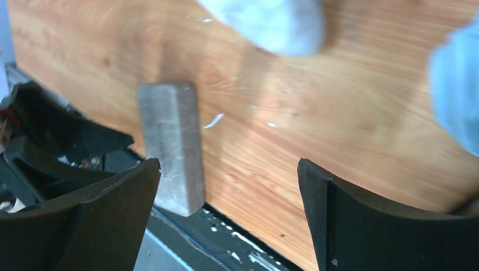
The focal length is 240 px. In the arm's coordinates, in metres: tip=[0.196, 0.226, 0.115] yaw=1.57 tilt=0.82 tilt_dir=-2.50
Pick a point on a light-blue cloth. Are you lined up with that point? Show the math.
Light-blue cloth: pixel (454, 57)
Going straight down, the gripper lands at: (288, 133)
Gap right in the image ≈ 0.110 m
Gap up in the image ≈ 0.065 m
Image right, in the arm's axes = (cos(yaw), sin(yaw)) = (cos(1.57), sin(1.57)) = (0.001, 1.000)
Image up, in the arm's axes = (-sin(yaw), cos(yaw)) = (-1.000, 0.001)
Move = gap right × image right + gap up × image up = 0.110 × (0.001, 1.000) + 0.065 × (-1.000, 0.001) = (-0.065, 0.110) m
New position = tip + move = (0.196, 0.226) + (-0.065, 0.110) = (0.131, 0.336) m
Distance to move = √((-0.065)² + 0.110²) = 0.128 m
Lined up (within 0.02 m)? 0.128 ≥ 0.02, so no
